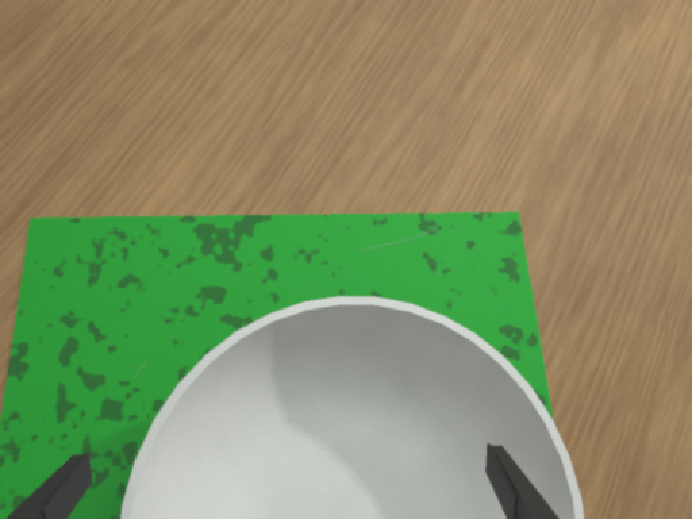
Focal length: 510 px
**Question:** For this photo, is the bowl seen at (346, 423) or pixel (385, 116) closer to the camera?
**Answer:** The bowl seen at (346, 423).

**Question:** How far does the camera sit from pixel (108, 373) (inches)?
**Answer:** 8.1 in.

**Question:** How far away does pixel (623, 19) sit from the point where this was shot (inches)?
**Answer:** 11.3 in.

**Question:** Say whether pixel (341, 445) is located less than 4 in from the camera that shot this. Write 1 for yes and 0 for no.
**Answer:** 0

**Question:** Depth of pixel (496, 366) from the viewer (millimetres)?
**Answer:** 182 mm.

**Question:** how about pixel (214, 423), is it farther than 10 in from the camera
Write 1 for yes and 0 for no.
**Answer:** 0

